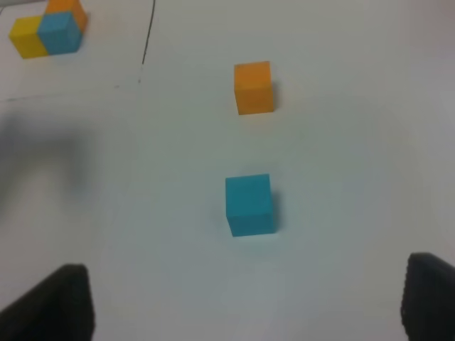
- Suppose a caption reads 'the orange block located at (253, 90) appears on the right side of the yellow block located at (24, 37)'. Is the caption in error?
A. no
B. yes
- A
- If the picture were mirrored top-to-bottom, would the yellow block located at (24, 37) then sit nearer the top edge than the orange block located at (253, 90)?
A. no
B. yes
- A
- If the yellow block located at (24, 37) were pushed straight toward the orange block located at (253, 90), which way would it move from the camera's view, left or right?
A. right
B. left
- A
